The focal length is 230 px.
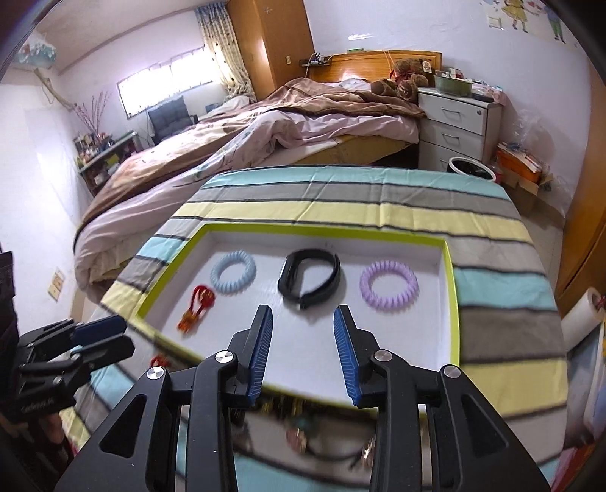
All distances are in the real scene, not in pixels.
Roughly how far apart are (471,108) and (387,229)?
103.1 centimetres

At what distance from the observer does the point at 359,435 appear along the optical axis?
121mm

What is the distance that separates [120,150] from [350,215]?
9.103 ft

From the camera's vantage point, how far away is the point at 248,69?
2.057 m

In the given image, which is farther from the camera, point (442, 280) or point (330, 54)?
point (330, 54)

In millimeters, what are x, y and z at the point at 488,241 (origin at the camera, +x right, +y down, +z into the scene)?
(225, -15, 212)

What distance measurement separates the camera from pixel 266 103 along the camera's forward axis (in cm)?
180.7

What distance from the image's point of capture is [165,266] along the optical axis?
0.286 meters

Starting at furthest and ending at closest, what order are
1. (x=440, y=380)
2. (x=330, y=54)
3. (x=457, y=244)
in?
1. (x=330, y=54)
2. (x=457, y=244)
3. (x=440, y=380)

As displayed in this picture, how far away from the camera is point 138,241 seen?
0.620 m

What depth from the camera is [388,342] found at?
0.166 metres

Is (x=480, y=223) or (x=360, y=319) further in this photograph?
(x=480, y=223)

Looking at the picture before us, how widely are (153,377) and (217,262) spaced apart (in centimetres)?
20.7

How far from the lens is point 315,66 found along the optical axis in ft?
5.870

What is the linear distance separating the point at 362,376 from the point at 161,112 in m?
2.890

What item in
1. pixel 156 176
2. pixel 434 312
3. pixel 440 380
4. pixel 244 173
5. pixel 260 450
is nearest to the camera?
pixel 440 380

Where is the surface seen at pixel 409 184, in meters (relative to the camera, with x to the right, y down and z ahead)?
(0.166, -0.106, 0.319)

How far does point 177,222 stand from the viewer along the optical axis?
0.366m

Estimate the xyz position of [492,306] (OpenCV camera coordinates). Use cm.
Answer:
(17.9, 4.9, 15.8)

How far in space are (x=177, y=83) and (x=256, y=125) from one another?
2388 mm

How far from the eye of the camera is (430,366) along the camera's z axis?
143mm

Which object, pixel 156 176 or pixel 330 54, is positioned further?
pixel 330 54

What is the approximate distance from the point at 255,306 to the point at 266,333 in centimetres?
11.8
